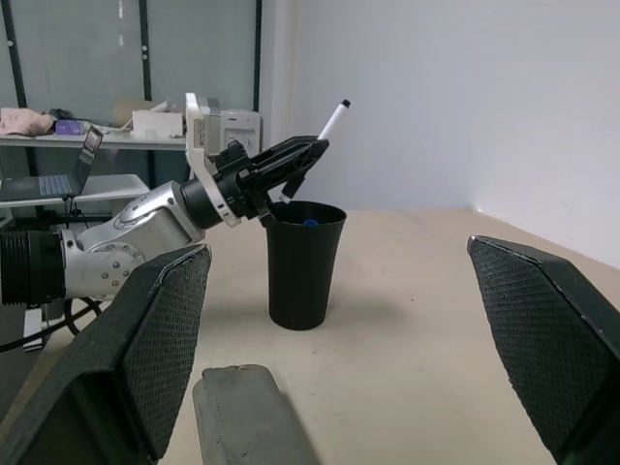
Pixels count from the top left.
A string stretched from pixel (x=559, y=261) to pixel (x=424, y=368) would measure 30.3 cm.
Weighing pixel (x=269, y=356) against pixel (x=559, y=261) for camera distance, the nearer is pixel (x=559, y=261).
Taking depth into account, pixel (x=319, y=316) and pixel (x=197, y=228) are 15.2 cm apart.
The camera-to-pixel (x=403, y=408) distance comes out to 29.8 cm.
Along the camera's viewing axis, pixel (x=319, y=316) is 39.9 cm out.
